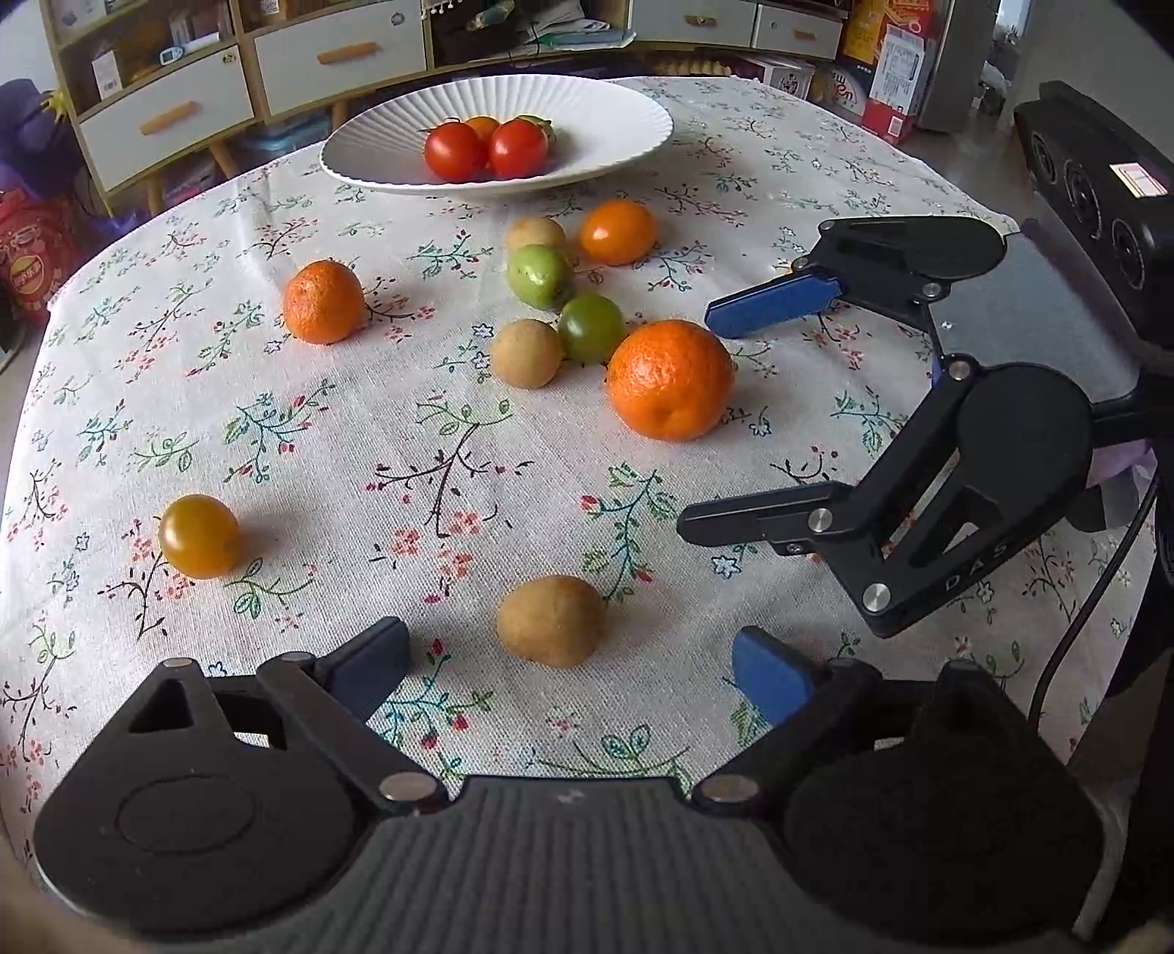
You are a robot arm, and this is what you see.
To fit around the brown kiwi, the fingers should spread 2.9 centimetres.
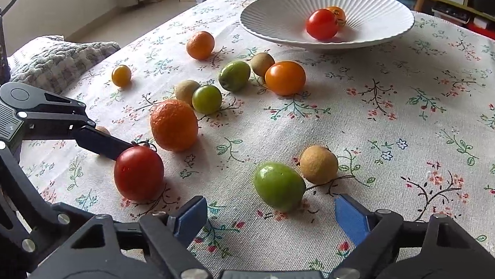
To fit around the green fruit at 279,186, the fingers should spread 3.4 centimetres.
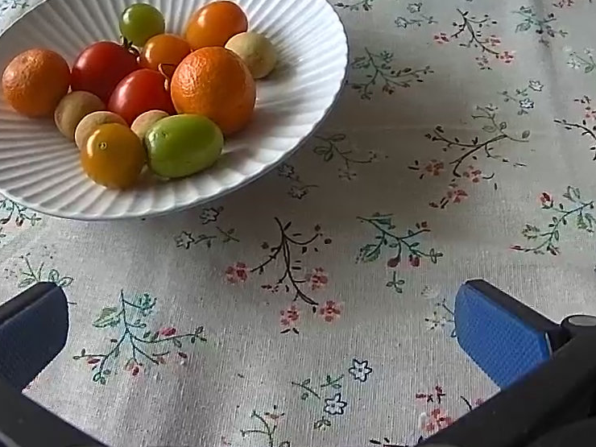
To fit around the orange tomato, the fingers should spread 2.7 centimetres.
